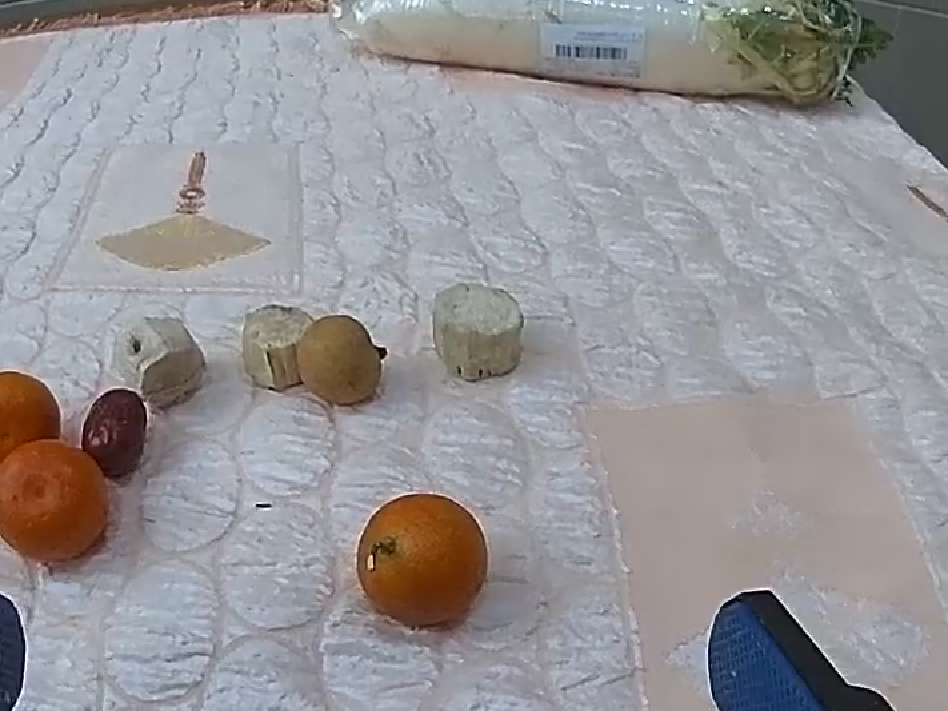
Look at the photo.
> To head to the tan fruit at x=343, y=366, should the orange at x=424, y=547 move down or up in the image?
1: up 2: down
1: up
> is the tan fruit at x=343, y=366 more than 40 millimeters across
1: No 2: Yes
1: No
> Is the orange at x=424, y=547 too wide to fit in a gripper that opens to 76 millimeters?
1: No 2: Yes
1: No
